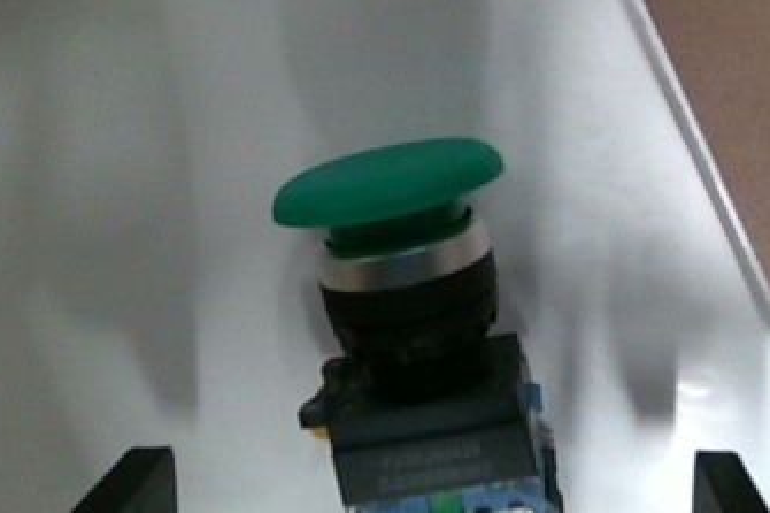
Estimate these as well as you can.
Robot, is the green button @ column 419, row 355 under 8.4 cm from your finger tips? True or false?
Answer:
True.
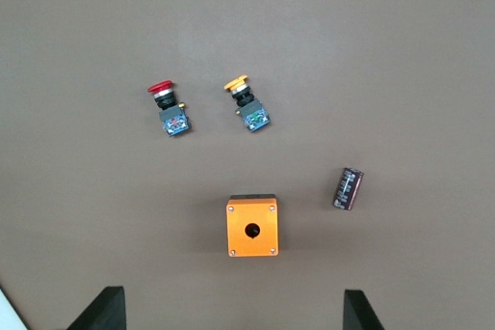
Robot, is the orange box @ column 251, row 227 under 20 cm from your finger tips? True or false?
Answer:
False.
